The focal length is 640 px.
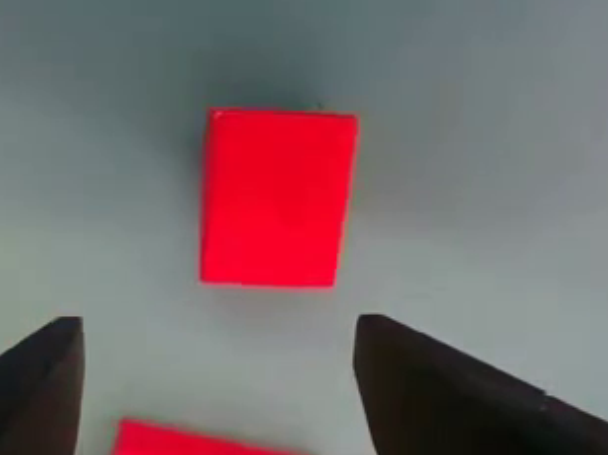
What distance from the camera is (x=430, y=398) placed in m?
0.09

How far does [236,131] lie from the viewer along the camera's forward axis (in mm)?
132

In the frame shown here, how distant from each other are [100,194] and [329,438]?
4.01 inches

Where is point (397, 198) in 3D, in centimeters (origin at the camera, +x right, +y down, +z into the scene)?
(2.3, -0.7, 17.2)

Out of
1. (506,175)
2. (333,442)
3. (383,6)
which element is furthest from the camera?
(333,442)

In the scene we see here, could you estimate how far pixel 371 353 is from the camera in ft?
0.34

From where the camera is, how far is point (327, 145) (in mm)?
135

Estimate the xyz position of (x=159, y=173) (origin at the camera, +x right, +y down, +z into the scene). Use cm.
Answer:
(-3.6, -1.4, 15.7)

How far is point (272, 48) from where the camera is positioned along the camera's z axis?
0.15 metres

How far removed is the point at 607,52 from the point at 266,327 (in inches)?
4.19

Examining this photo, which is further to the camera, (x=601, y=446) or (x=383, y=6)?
(x=383, y=6)

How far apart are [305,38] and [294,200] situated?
41mm

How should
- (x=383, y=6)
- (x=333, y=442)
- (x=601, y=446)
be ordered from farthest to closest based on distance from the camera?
(x=333, y=442) > (x=383, y=6) > (x=601, y=446)

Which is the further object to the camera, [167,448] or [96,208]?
[167,448]

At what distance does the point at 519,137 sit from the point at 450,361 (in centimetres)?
9.5

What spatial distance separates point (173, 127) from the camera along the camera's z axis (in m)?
0.15

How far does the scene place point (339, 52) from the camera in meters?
0.15

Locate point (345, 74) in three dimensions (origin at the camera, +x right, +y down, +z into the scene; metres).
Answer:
(0.009, -0.036, 0.157)

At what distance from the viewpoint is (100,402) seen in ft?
0.58

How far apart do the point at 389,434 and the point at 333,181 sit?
0.06m

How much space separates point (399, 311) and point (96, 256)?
84 mm

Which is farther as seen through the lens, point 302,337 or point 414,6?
point 302,337

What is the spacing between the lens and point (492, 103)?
16.7 cm
